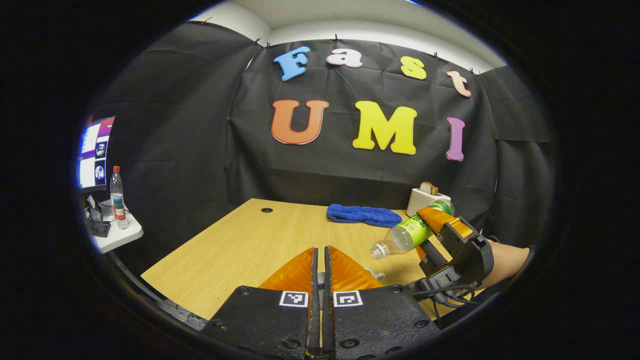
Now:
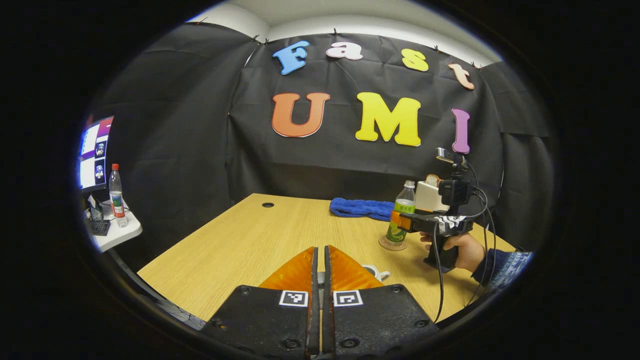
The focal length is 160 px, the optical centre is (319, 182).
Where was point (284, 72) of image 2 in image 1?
[284, 78]
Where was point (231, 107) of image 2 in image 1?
[231, 112]
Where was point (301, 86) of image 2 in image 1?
[301, 93]
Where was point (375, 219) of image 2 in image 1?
[371, 225]
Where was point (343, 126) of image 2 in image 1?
[341, 134]
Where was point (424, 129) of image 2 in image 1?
[420, 137]
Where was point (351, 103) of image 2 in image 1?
[349, 111]
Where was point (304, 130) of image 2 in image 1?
[302, 137]
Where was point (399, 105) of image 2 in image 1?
[396, 114]
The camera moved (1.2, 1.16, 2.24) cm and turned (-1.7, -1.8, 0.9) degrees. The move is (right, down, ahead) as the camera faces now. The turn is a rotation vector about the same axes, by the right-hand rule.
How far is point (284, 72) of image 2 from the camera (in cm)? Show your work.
In image 1: (284, 78)
Lens distortion: too large to triangulate
Depth ≈ 75.1 cm
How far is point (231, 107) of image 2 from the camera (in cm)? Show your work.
In image 1: (231, 112)
Lens distortion: too large to triangulate
Depth ≈ 74.4 cm
